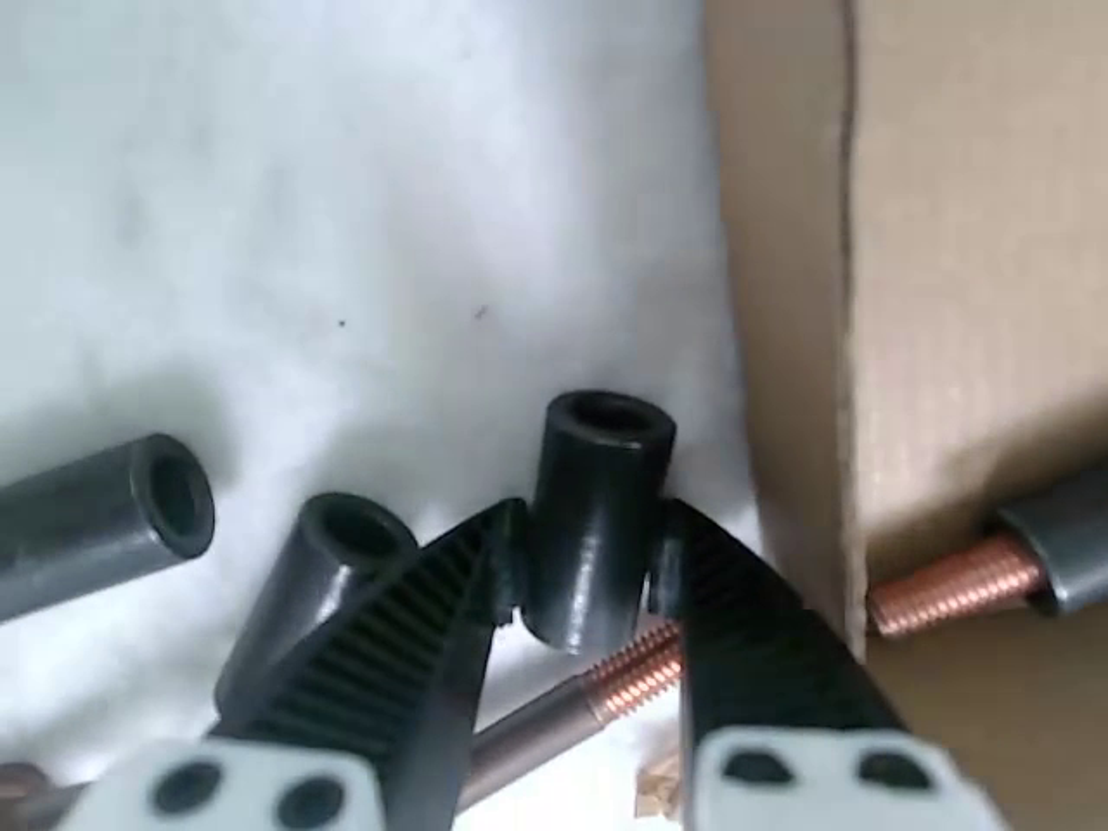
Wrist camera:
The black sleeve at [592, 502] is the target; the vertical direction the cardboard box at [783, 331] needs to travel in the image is down.
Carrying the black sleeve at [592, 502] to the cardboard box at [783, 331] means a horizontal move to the right in the frame.
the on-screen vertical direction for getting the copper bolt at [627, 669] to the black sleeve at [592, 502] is up
